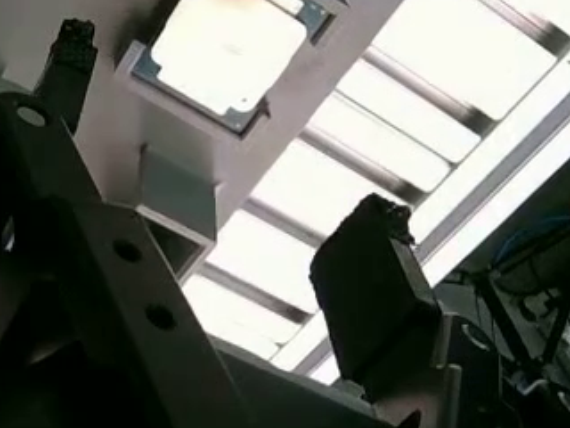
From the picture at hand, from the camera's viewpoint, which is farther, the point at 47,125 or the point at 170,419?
the point at 47,125

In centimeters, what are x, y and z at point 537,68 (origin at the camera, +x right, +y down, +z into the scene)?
(9.4, -5.5, 28.4)

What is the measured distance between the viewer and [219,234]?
0.31 metres

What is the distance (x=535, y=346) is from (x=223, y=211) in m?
1.00

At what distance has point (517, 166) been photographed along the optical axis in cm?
30.9

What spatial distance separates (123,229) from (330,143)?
210 millimetres

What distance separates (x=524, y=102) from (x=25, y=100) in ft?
0.75

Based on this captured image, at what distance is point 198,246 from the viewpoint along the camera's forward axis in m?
0.26

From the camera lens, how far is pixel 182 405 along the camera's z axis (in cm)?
6.8

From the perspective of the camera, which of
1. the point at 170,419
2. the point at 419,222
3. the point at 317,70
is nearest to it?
the point at 170,419

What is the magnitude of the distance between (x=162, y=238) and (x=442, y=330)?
0.594ft

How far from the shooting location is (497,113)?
29.3 cm

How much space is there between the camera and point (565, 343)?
1.20 metres

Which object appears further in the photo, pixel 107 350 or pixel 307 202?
pixel 307 202

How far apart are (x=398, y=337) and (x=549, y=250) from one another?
1290mm

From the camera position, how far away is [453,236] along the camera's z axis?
0.33 metres

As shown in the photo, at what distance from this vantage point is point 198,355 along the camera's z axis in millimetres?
76

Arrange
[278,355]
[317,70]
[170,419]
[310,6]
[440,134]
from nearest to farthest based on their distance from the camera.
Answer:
[170,419] < [310,6] < [317,70] < [440,134] < [278,355]

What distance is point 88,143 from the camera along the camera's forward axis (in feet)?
0.89

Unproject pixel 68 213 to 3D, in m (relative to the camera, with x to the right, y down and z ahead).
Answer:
(-0.027, 0.000, 0.087)

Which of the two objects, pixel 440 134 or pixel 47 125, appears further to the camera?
pixel 440 134

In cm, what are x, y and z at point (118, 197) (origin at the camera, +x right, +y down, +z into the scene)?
(-6.9, -0.7, 28.6)

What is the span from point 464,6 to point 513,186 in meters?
0.08
